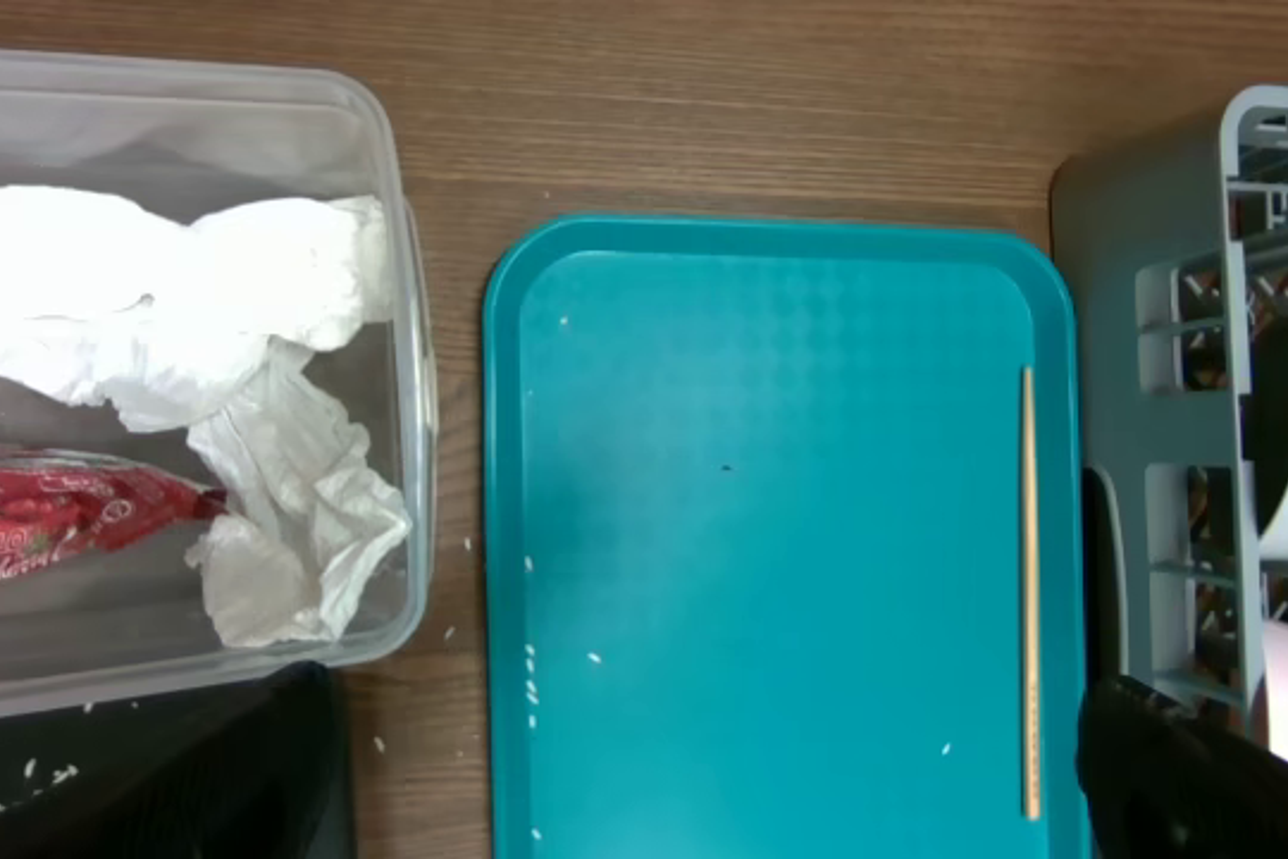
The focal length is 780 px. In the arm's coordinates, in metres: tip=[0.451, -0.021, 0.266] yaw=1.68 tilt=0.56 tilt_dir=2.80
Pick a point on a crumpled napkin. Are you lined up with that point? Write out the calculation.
Crumpled napkin: at (165, 297)
Spot straight below the gripper: (552, 528)
Gap right in the image ≈ -0.147 m
Gap up in the image ≈ 0.090 m
Image right, in the arm's axes = (cos(yaw), sin(yaw)) = (cos(1.68), sin(1.68)) = (-0.109, 0.994)
Image up, in the arm's axes = (-sin(yaw), cos(yaw)) = (-0.994, -0.109)
Move = gap right × image right + gap up × image up = -0.147 × (-0.109, 0.994) + 0.090 × (-0.994, -0.109) = (-0.073, -0.156) m
Target = tip + move = (0.451, -0.021) + (-0.073, -0.156) = (0.378, -0.177) m
Distance to move = √((-0.073)² + (-0.156)²) = 0.172 m
Lined up (within 0.02 m)? 0.172 ≥ 0.02, so no
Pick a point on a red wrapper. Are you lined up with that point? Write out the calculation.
Red wrapper: at (67, 523)
Spot straight below the gripper: (552, 528)
Gap right in the image ≈ -0.157 m
Gap up in the image ≈ 0.008 m
Image right, in the arm's axes = (cos(yaw), sin(yaw)) = (cos(1.68), sin(1.68)) = (-0.109, 0.994)
Image up, in the arm's axes = (-sin(yaw), cos(yaw)) = (-0.994, -0.109)
Move = gap right × image right + gap up × image up = -0.157 × (-0.109, 0.994) + 0.008 × (-0.994, -0.109) = (0.009, -0.157) m
Target = tip + move = (0.451, -0.021) + (0.009, -0.157) = (0.460, -0.178) m
Distance to move = √(0.009² + (-0.157)²) = 0.157 m
Lined up (within 0.02 m)? 0.157 ≥ 0.02, so no
